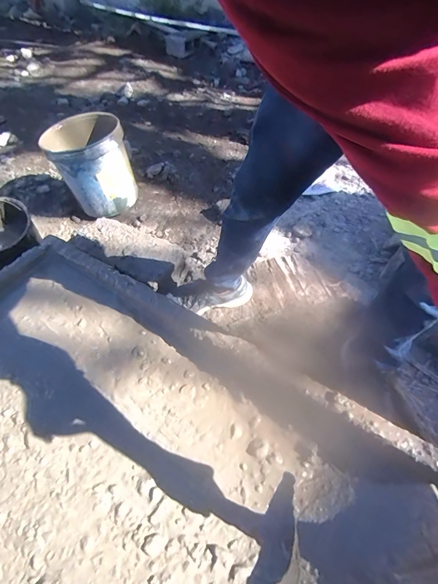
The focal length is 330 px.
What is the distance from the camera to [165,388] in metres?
0.831

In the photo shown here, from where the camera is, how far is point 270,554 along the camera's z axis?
2.077 feet

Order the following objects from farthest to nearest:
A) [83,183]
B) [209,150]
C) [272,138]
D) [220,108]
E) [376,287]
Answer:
[220,108] → [209,150] → [83,183] → [376,287] → [272,138]

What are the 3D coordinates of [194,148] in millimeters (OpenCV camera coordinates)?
(-144, -843, 1938)

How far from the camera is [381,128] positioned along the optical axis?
0.201 metres

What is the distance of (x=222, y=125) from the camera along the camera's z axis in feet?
7.337

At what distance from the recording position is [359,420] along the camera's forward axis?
67.2 centimetres

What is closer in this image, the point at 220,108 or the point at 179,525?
the point at 179,525

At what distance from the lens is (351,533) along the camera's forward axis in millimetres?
589

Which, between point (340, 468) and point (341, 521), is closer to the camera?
point (341, 521)

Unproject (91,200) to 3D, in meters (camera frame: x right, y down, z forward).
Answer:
(-0.545, -0.392, 1.416)

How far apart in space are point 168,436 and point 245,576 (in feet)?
0.976

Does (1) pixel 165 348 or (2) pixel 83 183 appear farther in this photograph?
(2) pixel 83 183

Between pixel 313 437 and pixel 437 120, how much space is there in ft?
2.330

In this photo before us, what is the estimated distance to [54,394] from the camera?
2.636 feet

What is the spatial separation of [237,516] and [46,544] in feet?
1.218

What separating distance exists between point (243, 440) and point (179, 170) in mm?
1393

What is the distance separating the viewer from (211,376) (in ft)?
2.773

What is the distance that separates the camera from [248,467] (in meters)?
0.733

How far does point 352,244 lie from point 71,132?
4.116ft

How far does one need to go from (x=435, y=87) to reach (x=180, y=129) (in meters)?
2.208

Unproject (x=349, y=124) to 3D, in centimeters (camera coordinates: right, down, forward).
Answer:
(8.1, -10.4, 20.5)

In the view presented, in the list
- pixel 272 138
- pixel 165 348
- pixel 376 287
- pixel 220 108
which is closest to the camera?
pixel 272 138
